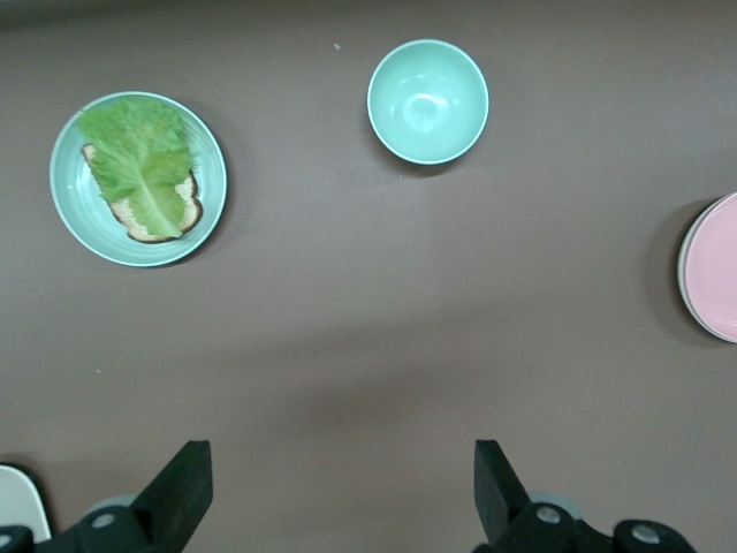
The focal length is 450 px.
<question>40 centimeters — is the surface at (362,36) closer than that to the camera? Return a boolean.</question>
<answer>False</answer>
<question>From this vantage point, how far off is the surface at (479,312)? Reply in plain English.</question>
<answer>Maybe 56.7 centimeters.</answer>
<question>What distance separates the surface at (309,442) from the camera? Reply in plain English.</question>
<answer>Estimated at 57.2 centimeters.</answer>
